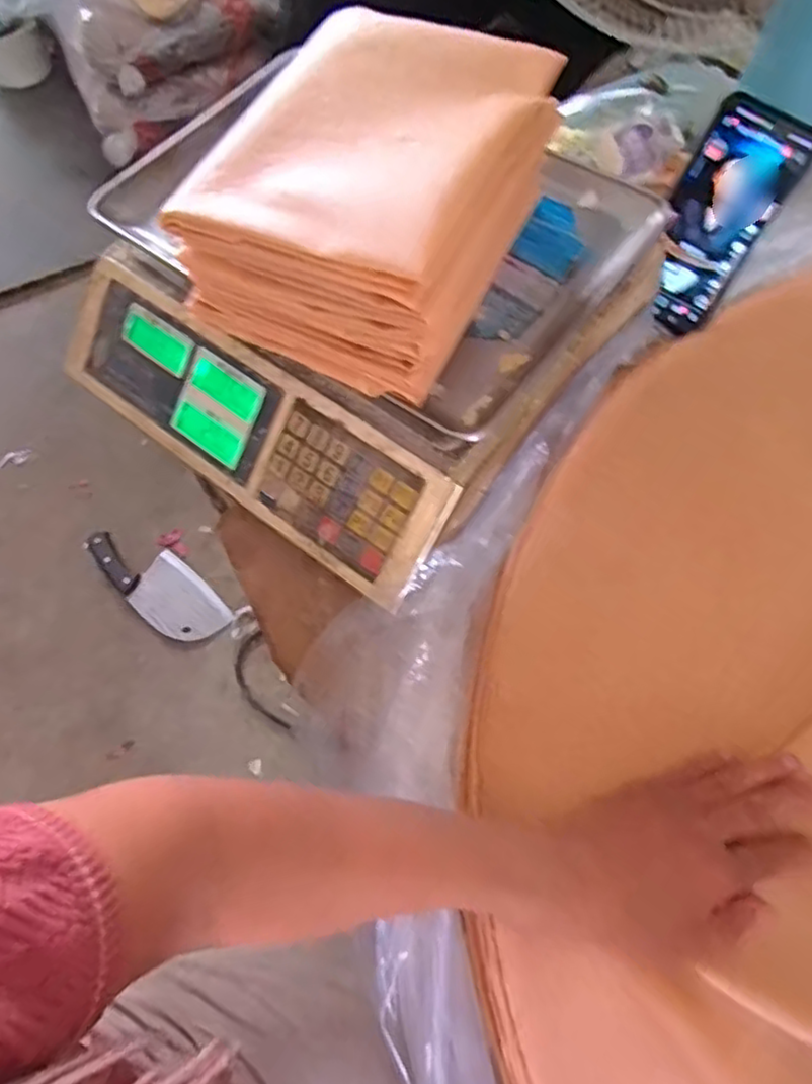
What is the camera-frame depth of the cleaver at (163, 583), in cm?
97.1
